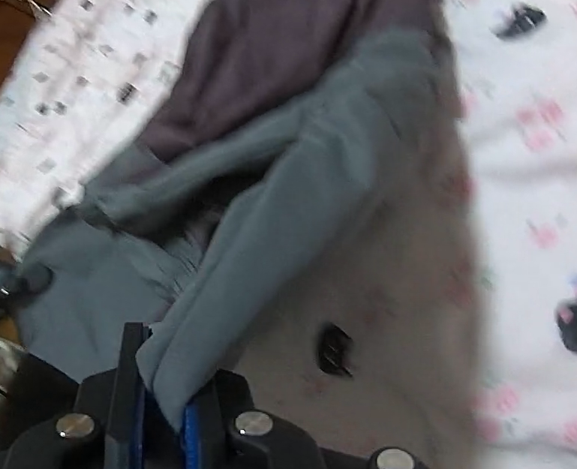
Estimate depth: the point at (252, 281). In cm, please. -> Depth: 10.9 centimetres.
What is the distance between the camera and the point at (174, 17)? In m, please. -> 0.608 metres from the camera.
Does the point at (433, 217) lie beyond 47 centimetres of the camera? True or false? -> False.
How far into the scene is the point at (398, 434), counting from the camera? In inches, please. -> I'd estimate 7.3 inches.
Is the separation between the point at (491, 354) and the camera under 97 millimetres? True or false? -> False.
